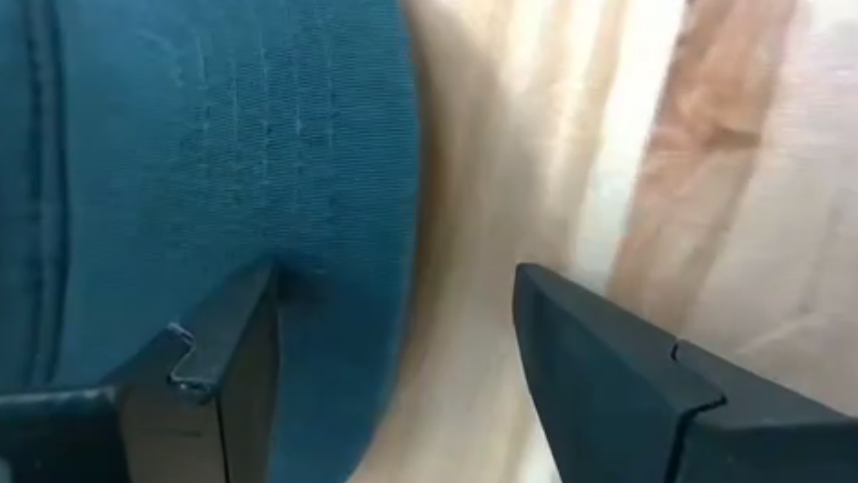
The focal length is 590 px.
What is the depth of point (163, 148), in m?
0.131
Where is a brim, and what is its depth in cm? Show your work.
Position in the image: (243, 110)
Edges: (68, 202), (418, 176)
Size in the image = sqrt((418 - 68)^2 + (202 - 176)^2) = 351 px
Real size ≈ 8.1 cm
Depth = focal length * real size / size in the image = 590 * 8.1 / 351 = 13.6 cm
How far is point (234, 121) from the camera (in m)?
0.129
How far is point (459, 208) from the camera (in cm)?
12.6
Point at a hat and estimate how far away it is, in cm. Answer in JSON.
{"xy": [121, 124], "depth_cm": 13.2}
